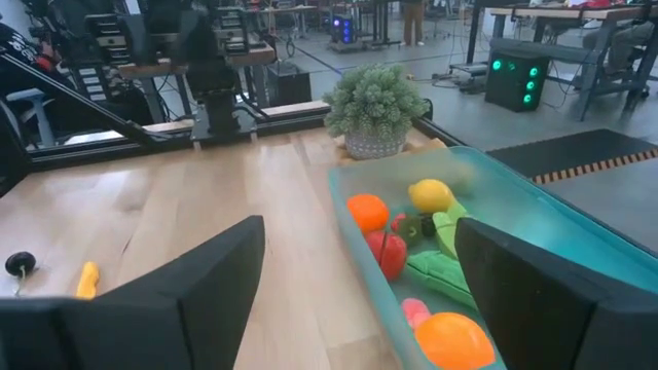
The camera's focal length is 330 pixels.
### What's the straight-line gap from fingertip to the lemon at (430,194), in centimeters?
30

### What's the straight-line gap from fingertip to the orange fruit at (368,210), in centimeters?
26

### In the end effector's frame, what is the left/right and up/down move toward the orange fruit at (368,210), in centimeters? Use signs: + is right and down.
(3, 10)

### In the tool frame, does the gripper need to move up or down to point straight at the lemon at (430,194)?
down

